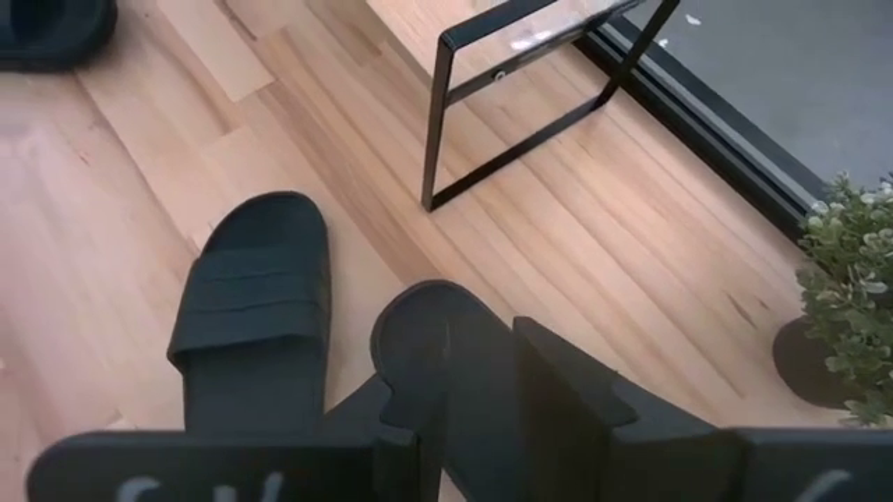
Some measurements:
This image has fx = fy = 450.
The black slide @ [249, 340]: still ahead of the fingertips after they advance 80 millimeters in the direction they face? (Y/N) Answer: Y.
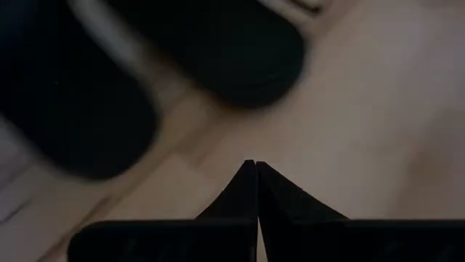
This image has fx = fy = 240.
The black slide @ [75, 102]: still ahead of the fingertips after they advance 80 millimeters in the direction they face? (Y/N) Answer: N.
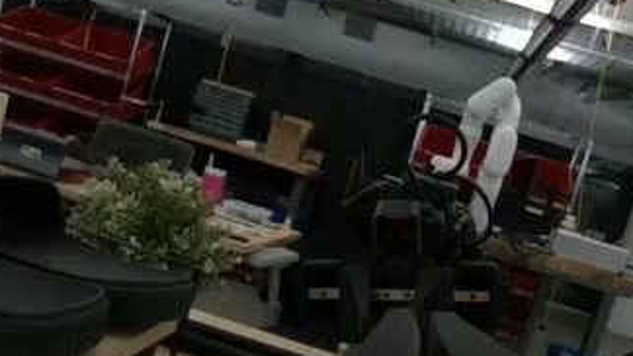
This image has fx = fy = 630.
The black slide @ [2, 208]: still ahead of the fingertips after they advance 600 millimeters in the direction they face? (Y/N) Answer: N.
